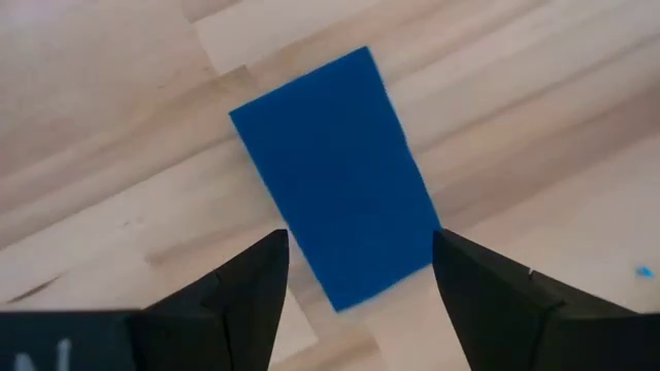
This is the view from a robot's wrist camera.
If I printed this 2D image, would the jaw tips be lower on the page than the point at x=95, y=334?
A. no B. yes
A. no
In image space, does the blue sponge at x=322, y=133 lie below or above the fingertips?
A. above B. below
A. above
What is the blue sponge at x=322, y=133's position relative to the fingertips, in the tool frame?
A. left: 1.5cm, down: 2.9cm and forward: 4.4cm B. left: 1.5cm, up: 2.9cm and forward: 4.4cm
B. left: 1.5cm, up: 2.9cm and forward: 4.4cm
